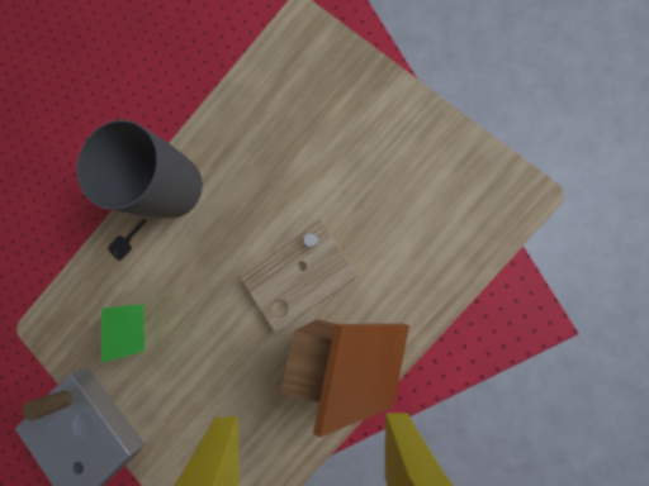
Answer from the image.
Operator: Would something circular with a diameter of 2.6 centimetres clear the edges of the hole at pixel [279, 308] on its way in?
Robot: No.
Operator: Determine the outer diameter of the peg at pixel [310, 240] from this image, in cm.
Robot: 1.2 centimetres.
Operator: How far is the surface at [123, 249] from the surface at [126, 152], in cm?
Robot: 10.7 centimetres.
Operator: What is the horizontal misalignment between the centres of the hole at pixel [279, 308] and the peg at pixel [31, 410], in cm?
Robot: 24.1 centimetres.
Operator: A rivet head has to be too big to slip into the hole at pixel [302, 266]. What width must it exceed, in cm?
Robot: 0.9 centimetres.
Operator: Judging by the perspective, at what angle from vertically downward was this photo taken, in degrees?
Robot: 12°.
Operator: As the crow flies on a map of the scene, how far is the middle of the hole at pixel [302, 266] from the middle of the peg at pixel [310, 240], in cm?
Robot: 2.6 centimetres.
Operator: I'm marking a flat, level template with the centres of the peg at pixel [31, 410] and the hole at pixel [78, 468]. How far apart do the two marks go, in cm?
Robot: 6.9 centimetres.
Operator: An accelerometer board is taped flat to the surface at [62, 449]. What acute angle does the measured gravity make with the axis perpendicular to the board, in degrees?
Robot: 0°.
